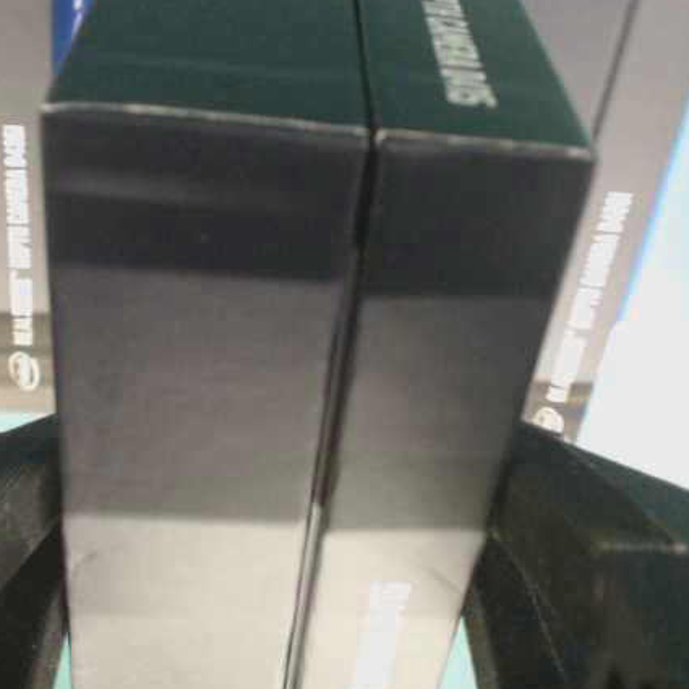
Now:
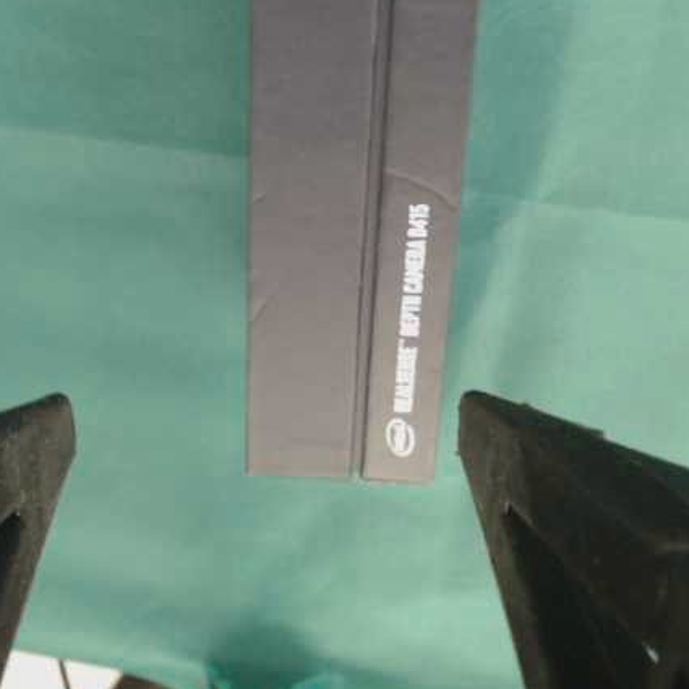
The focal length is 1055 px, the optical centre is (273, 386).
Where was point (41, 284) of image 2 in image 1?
out of view
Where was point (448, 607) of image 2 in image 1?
out of view
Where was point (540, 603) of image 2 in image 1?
on the gripper
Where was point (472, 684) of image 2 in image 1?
out of view
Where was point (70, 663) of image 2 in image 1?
out of view
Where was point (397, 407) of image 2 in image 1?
out of view
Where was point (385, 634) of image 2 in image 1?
out of view
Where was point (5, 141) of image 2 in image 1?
out of view
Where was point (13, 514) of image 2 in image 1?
on the gripper
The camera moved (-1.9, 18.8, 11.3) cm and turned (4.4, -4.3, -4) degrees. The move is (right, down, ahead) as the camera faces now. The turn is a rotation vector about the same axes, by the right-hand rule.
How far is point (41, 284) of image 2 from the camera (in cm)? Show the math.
Match in image 1: out of view, so can't triangulate
Depth by eye ≈ 37.9 cm
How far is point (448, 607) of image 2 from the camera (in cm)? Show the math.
Match in image 1: out of view, so can't triangulate
Depth by eye ≈ 41.6 cm
